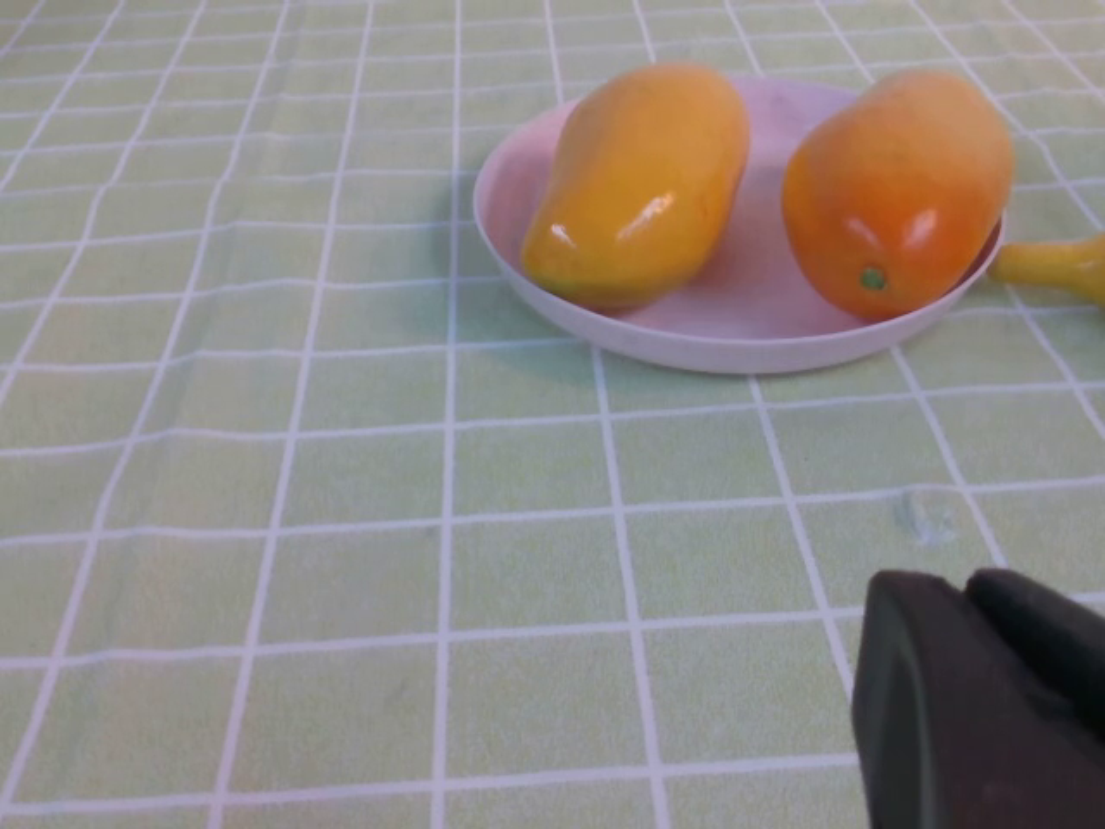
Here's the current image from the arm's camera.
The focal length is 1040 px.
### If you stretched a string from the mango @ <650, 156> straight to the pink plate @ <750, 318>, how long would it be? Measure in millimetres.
Just about 65 millimetres.

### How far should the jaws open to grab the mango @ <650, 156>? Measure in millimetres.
Something like 63 millimetres.

